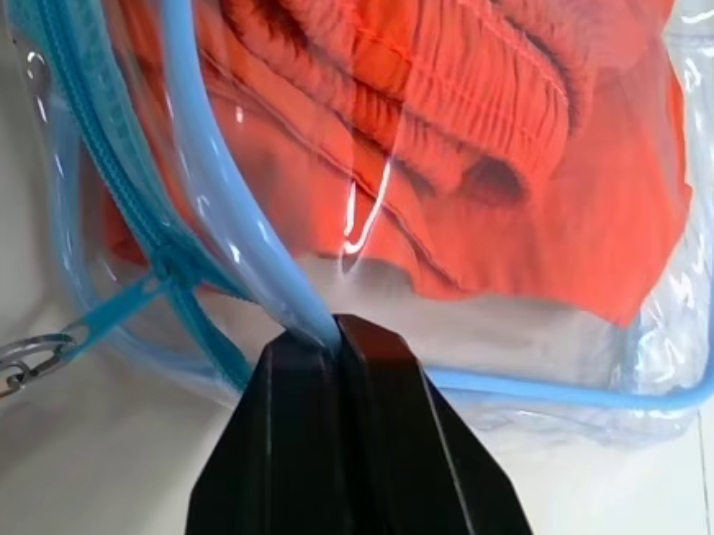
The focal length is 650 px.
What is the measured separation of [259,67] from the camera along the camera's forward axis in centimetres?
11.5

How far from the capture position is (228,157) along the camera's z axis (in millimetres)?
83

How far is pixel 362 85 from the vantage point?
12.5cm

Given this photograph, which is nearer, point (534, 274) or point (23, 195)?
point (23, 195)

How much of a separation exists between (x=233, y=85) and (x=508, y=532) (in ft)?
0.276

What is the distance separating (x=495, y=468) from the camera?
6.9 cm

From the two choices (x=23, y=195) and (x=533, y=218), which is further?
(x=533, y=218)

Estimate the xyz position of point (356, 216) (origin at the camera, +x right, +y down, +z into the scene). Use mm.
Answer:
(0, -10, 131)

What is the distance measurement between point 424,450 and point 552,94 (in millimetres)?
111

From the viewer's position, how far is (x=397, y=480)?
63 millimetres

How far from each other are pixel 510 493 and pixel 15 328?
89 millimetres

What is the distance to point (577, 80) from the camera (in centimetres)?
16.3

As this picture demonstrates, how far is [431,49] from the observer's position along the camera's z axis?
13.0cm

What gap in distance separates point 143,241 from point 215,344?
2.2 centimetres

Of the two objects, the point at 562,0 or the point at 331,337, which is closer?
the point at 331,337

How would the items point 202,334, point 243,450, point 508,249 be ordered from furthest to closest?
1. point 508,249
2. point 202,334
3. point 243,450

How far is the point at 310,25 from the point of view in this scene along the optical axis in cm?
11.7

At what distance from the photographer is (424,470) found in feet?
0.211

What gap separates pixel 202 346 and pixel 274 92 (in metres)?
0.047

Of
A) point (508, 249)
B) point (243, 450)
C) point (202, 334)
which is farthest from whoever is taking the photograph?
point (508, 249)

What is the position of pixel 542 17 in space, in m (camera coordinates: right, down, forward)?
(0.042, -0.058, 0.154)

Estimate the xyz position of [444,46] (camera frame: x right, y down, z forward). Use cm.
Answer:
(1.7, -4.4, 13.2)
